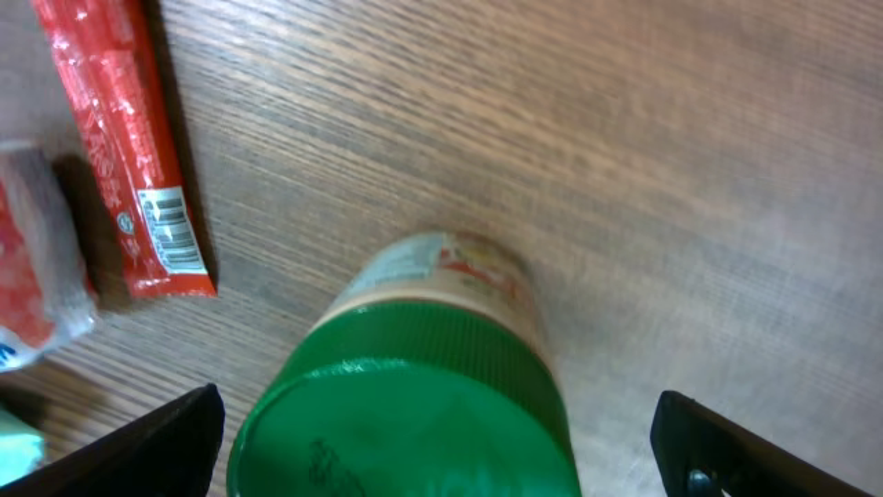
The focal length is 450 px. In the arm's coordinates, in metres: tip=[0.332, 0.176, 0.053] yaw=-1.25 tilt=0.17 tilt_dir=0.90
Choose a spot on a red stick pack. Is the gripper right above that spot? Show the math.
Red stick pack: at (97, 28)
Spot straight below the gripper: (436, 411)
Gap right in the picture ≈ -0.107 m
Gap up in the picture ≈ 0.086 m
Picture right, in the arm's axes = (cos(yaw), sin(yaw)) = (cos(-1.25), sin(-1.25)) = (0.315, -0.949)
Picture up, in the arm's axes = (-sin(yaw), cos(yaw)) = (0.949, 0.315)
Move = gap right * picture right + gap up * picture up = -0.107 * (0.315, -0.949) + 0.086 * (0.949, 0.315) = (0.048, 0.129) m
Target = tip + move = (0.332, 0.176) + (0.048, 0.129) = (0.380, 0.305) m
Length of the move = sqrt(0.048^2 + 0.129^2) = 0.138 m
Lined up (within 0.02 m)? 0.138 >= 0.02, so no
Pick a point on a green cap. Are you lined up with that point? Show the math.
Green cap: at (409, 407)
Spot straight below the gripper: (436, 411)
Gap right in the picture ≈ -0.002 m
Gap up in the picture ≈ 0.015 m
Picture right, in the arm's axes = (cos(yaw), sin(yaw)) = (cos(-1.25), sin(-1.25)) = (0.315, -0.949)
Picture up, in the arm's axes = (-sin(yaw), cos(yaw)) = (0.949, 0.315)
Move = gap right * picture right + gap up * picture up = -0.002 * (0.315, -0.949) + 0.015 * (0.949, 0.315) = (0.014, 0.007) m
Target = tip + move = (0.332, 0.176) + (0.014, 0.007) = (0.346, 0.183) m
Length of the move = sqrt(0.014^2 + 0.007^2) = 0.016 m
Lined up (within 0.02 m)? 0.016 < 0.02, so yes
